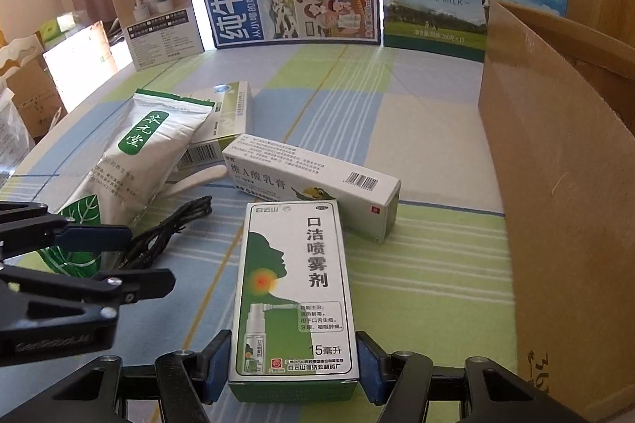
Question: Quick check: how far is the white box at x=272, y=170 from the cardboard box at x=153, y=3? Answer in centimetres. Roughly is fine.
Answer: 46 cm.

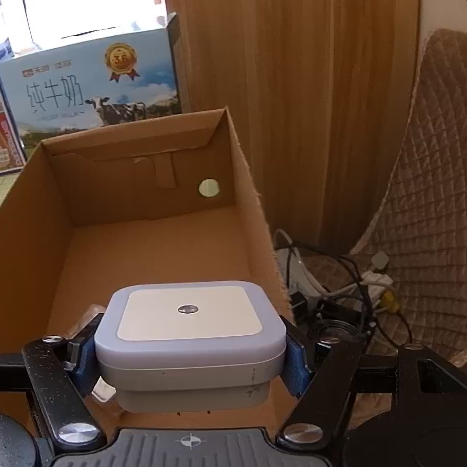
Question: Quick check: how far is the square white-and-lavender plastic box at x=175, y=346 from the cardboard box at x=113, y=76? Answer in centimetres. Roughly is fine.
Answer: 49 cm.

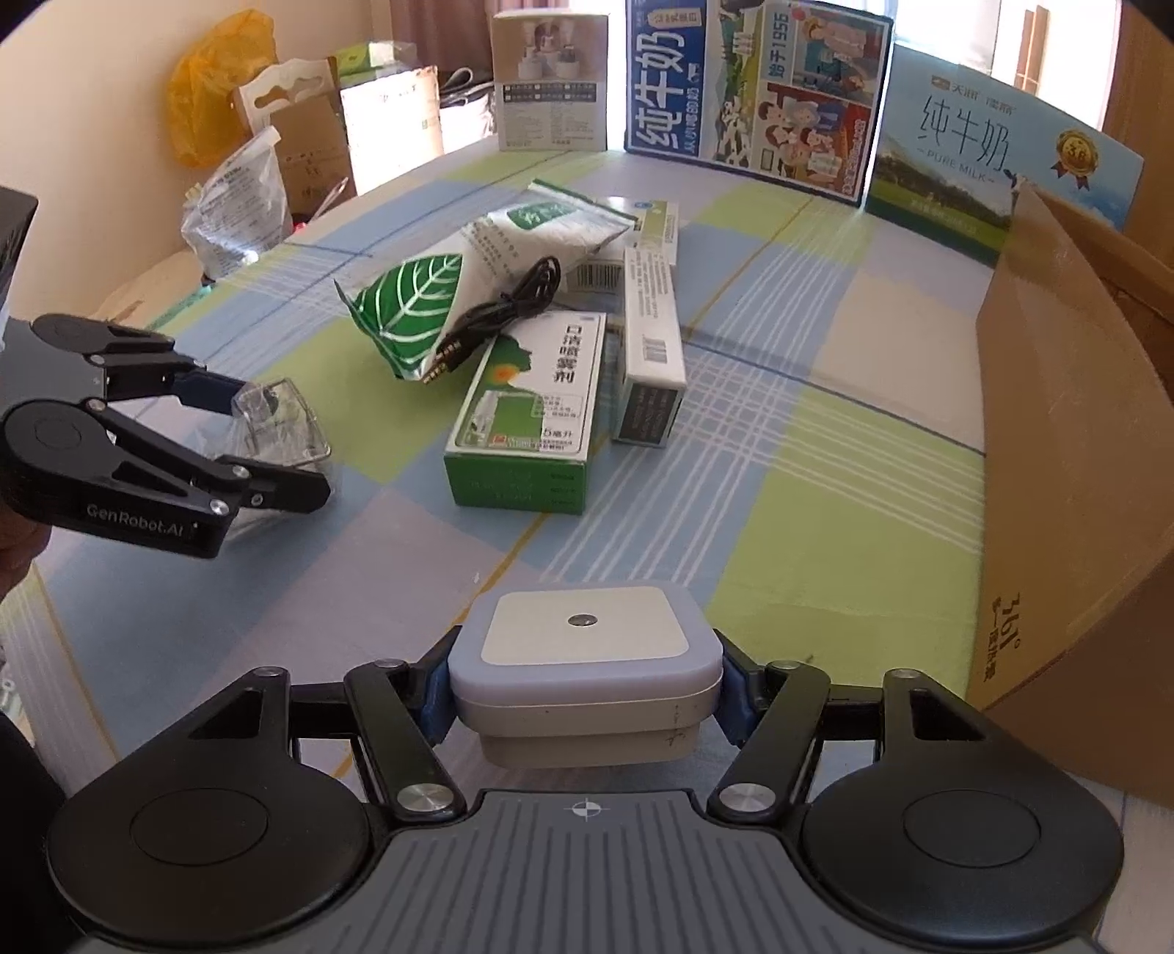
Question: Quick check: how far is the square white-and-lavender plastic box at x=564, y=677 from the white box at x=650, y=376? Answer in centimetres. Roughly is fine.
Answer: 15 cm.

